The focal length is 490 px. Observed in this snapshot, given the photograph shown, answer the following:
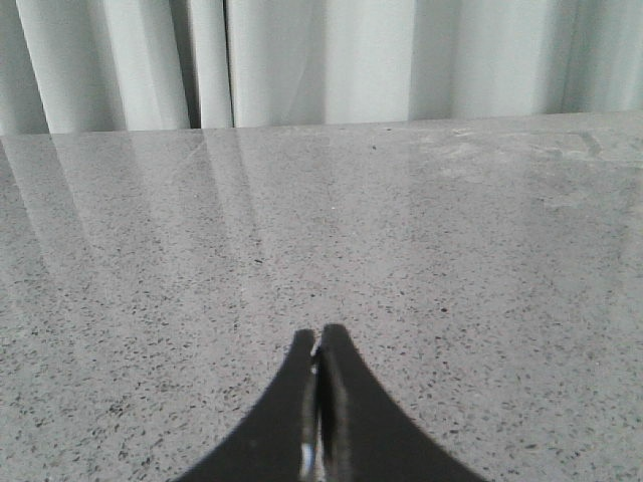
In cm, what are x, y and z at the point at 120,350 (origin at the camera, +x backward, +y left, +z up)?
(-25.5, 10.1, -6.2)

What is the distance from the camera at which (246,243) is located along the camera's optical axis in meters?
0.36

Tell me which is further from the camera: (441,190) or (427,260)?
(441,190)

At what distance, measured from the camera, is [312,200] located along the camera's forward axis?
42.5 cm

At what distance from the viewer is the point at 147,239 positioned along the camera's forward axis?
372 mm

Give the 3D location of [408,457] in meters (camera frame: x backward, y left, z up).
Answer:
(-0.065, -0.012, -0.030)

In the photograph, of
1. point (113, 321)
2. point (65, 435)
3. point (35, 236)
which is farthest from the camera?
point (35, 236)

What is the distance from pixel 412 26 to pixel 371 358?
0.47 m

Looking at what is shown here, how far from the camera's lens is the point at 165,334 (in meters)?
0.27

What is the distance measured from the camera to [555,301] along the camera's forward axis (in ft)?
0.90

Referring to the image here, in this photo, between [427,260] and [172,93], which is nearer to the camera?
[427,260]

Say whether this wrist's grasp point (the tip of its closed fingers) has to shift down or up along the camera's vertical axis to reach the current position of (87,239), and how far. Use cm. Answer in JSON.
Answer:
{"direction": "up", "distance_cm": 2.4}

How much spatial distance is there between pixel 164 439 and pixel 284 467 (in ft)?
0.53

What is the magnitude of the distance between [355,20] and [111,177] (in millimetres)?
337

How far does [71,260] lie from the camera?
34.8 centimetres

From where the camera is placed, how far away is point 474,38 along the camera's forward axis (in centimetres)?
61.0

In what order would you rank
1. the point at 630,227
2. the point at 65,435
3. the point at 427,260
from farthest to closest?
the point at 630,227
the point at 427,260
the point at 65,435

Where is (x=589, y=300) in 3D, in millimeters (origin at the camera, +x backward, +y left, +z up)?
(-273, -148, -39)

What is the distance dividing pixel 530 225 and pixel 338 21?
374mm

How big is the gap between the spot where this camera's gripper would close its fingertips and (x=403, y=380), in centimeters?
12.1

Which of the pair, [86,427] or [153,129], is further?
[153,129]

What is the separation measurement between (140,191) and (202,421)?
0.31m

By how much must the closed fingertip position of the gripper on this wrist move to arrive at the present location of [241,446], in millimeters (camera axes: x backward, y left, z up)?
(48, 14, 2)

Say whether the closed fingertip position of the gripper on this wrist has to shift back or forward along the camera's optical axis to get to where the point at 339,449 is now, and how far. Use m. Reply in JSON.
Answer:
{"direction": "back", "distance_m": 0.046}

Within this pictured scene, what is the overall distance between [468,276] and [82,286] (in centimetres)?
24.0

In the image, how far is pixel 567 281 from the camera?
0.951 feet

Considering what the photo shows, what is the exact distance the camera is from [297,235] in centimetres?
36.4
